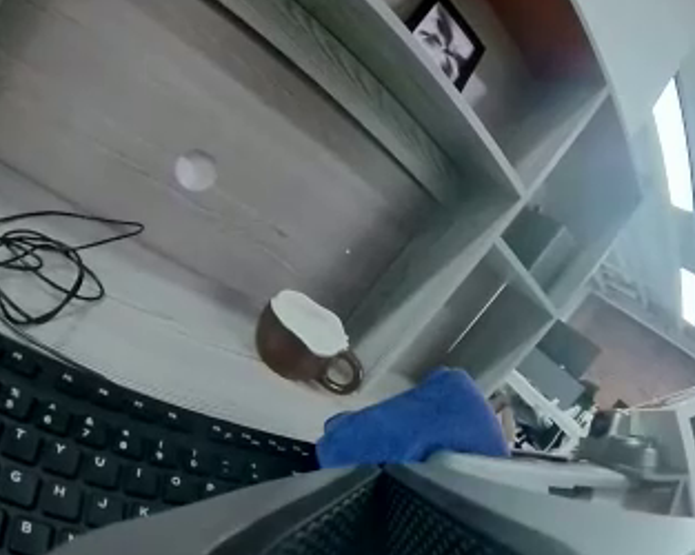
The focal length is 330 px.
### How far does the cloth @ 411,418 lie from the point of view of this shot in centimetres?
About 18 centimeters.

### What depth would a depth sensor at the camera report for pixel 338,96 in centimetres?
About 38 centimeters.

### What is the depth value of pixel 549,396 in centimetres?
About 220 centimeters.

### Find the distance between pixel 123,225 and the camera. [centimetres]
About 37 centimeters.

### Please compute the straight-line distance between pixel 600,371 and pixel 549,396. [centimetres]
About 299 centimeters.

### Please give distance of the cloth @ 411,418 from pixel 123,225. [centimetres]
About 40 centimeters.

